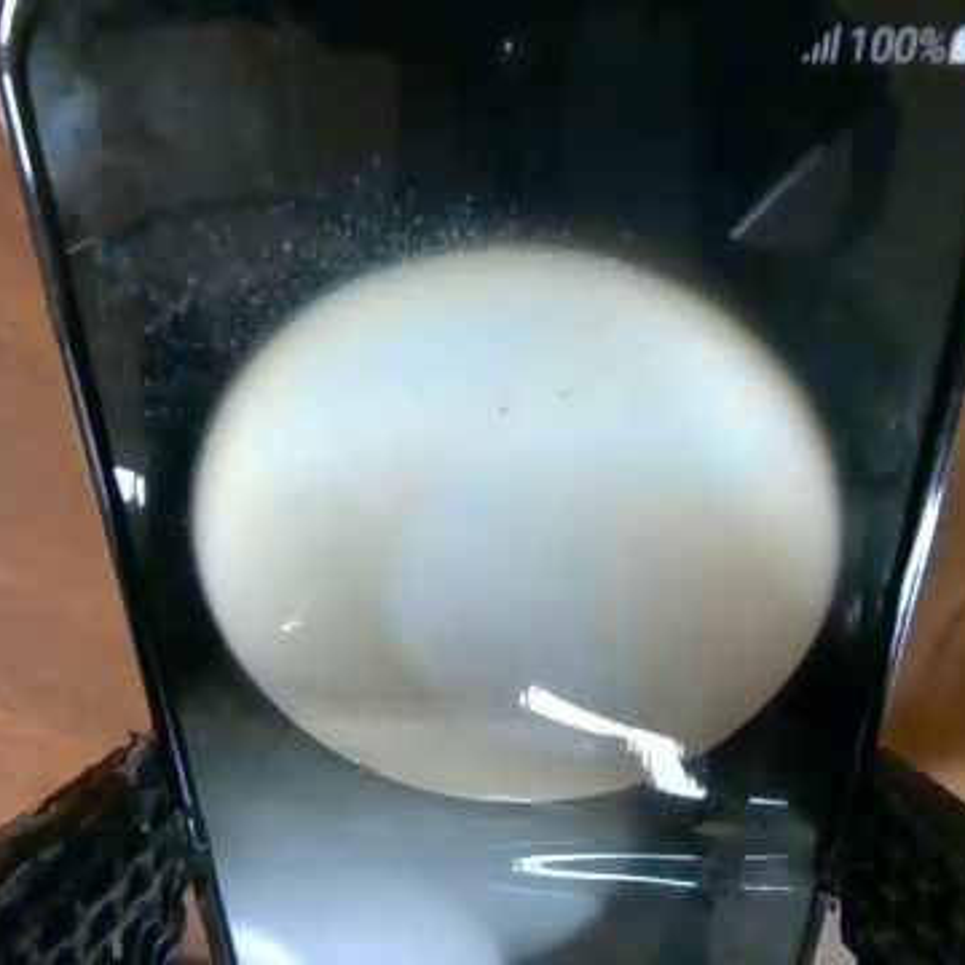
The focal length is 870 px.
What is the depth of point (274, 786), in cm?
9.0
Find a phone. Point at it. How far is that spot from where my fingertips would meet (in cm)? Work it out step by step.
Where the fingertips would meet: at (523, 791), depth ≈ 9.5 cm
Phone: at (725, 162), depth ≈ 6.4 cm
Ahead = object depth - fingertip depth = 6.4 - 9.5 = -3.1 cm
Right of the fingertips ≈ 1.5 cm
Down from the fingertips ≈ -5.7 cm
Total distance = sqrt(ahead^2 + right^2 + down^2) = sqrt((-3.1)^2 + 1.5^2 + (-5.7)^2) = 6.7 cm
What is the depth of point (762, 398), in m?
0.07
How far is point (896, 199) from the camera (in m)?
0.06
